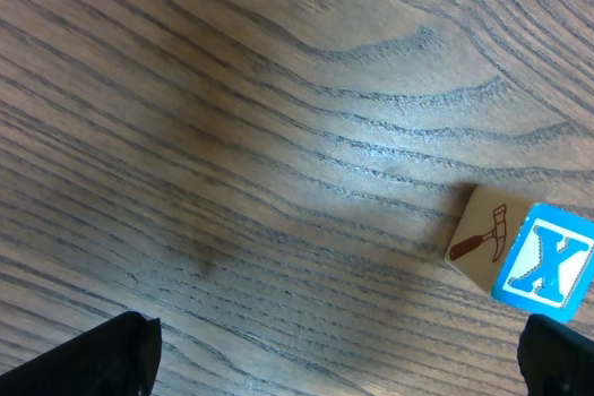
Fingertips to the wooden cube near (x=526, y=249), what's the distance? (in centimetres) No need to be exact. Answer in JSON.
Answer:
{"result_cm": 6}
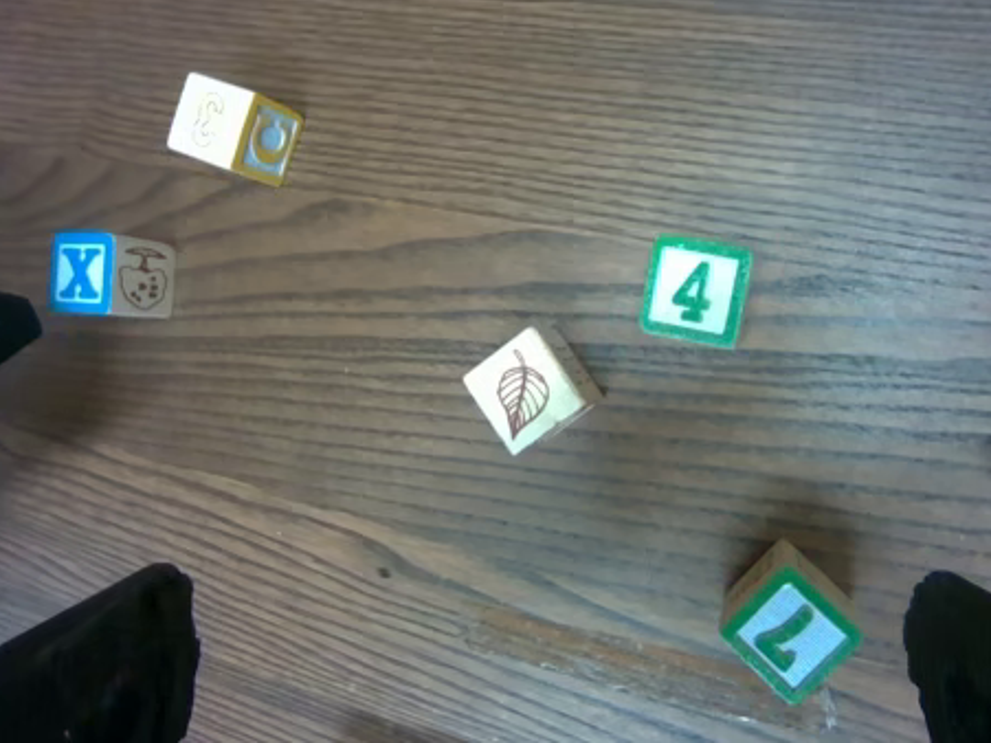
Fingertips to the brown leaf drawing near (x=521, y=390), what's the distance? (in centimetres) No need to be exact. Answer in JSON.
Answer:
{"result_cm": 13}
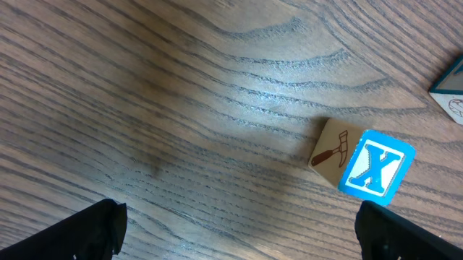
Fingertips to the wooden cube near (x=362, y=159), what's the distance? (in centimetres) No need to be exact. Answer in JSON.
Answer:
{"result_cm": 6}
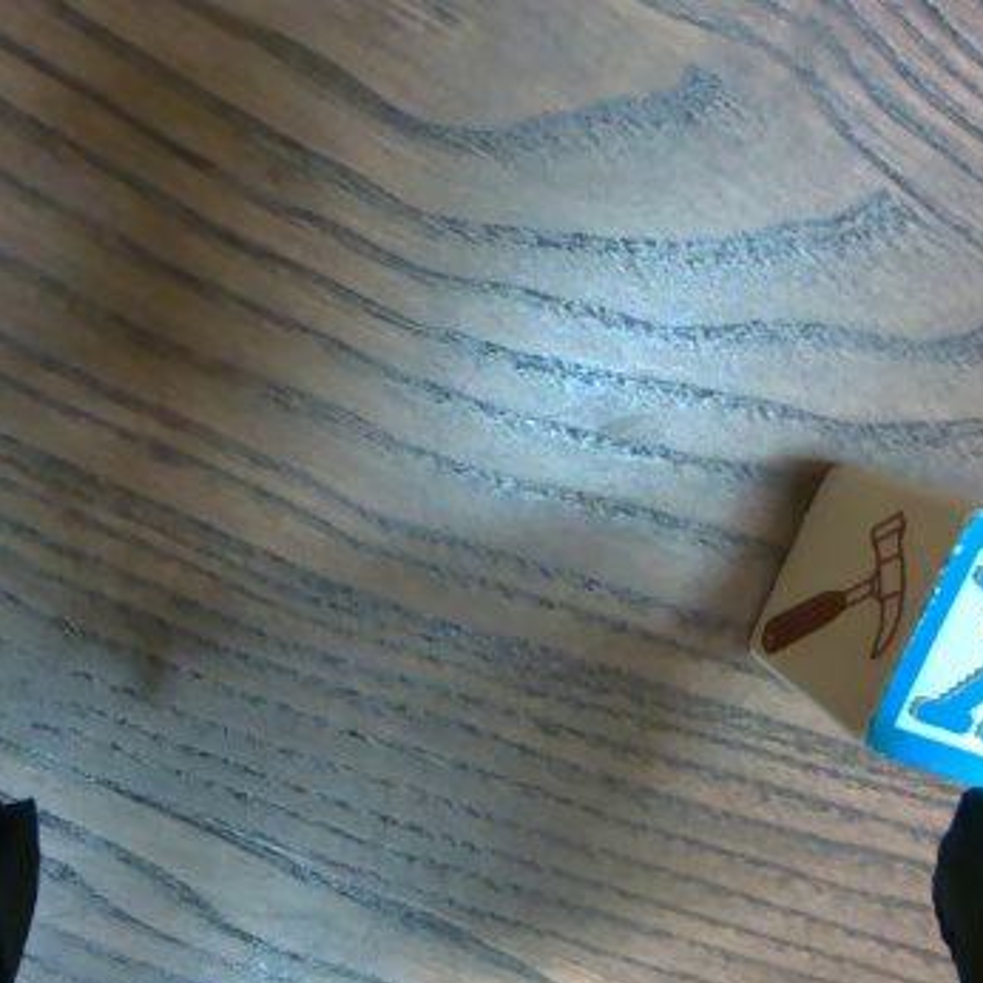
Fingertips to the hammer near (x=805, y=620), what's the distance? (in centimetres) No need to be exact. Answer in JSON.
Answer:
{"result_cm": 6}
